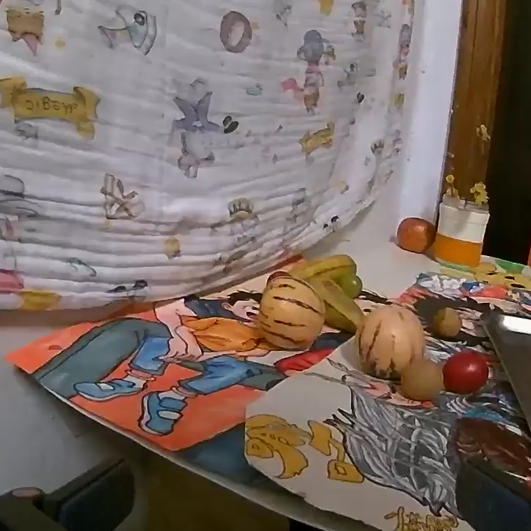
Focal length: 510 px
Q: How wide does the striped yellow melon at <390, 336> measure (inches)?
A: I'd say 1.8 inches.
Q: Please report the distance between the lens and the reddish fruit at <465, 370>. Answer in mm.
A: I'd say 333 millimetres.
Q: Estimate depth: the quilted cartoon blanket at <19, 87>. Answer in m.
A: Roughly 0.220 metres from the viewpoint.
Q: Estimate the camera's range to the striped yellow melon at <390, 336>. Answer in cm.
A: About 33.5 centimetres from the camera.
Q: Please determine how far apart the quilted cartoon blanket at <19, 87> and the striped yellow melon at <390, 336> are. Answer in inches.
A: ~10.9 inches
